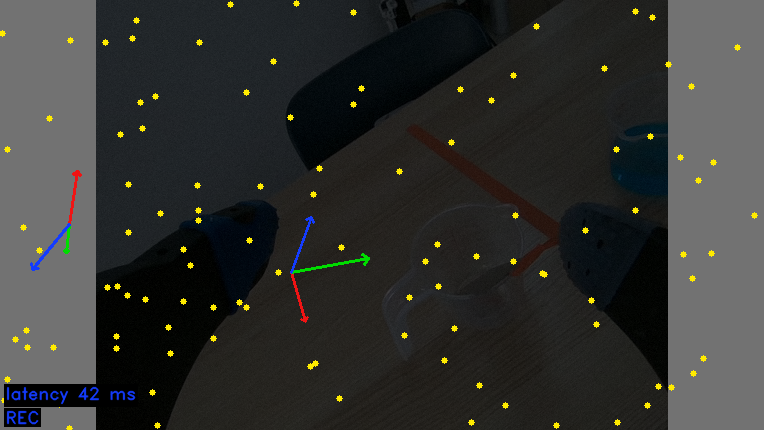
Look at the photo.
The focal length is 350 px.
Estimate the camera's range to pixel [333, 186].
About 56cm from the camera.

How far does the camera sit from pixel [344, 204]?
Somewhere near 52cm.

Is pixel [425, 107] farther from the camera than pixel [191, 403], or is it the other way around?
pixel [425, 107]

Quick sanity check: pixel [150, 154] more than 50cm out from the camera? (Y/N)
Y

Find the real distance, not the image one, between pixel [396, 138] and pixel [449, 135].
roughly 9cm

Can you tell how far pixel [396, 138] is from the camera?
About 58cm.

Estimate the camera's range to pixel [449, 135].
Somewhere near 53cm.

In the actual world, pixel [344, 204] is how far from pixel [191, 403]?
31cm

